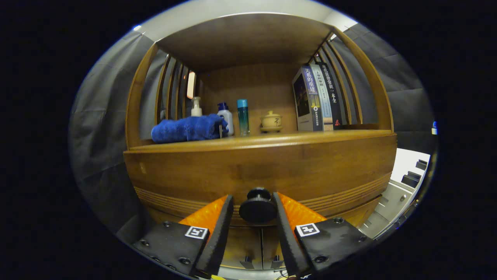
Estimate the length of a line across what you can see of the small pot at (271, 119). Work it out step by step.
Real span ≈ 7.1 cm
Edge pixels: (261, 120), (281, 118)
Apparent span = √((281 - 261)² + (120 - 118)²) = 20 px
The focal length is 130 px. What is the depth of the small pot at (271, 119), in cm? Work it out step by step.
Depth = focal length × real span / apparent span = 130 × 7.1 / 20 = 46.1 cm
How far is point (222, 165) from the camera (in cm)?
16.6
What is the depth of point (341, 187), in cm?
15.5
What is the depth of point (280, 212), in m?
0.099
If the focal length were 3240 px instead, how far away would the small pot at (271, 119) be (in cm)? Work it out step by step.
Depth = focal length × real span / apparent span = 3240 × 7.1 / 20 = 1150.2 cm
